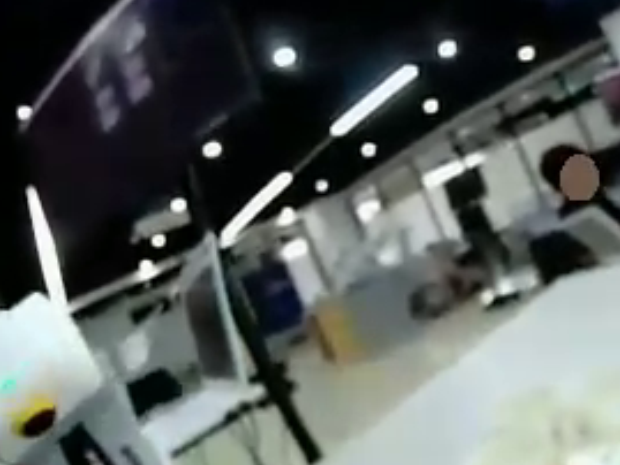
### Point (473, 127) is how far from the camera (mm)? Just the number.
5231

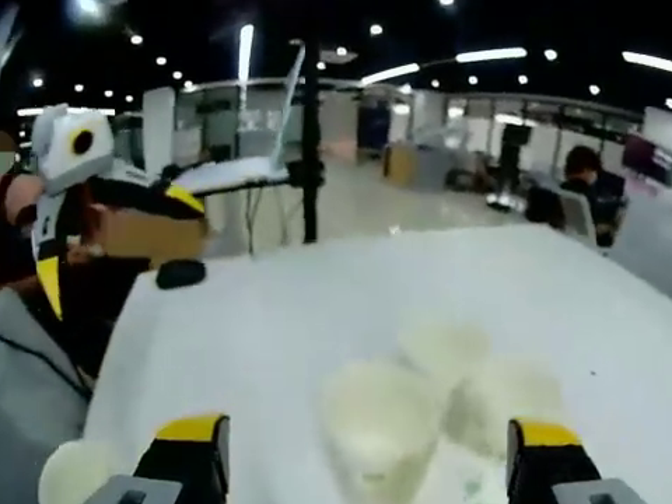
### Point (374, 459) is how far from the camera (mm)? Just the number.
137

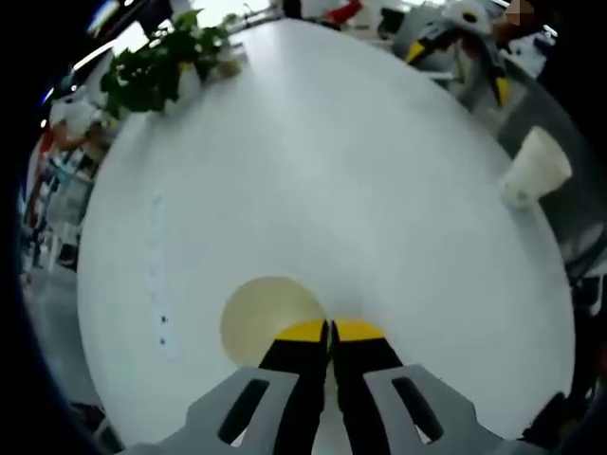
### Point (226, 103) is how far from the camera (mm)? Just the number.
339

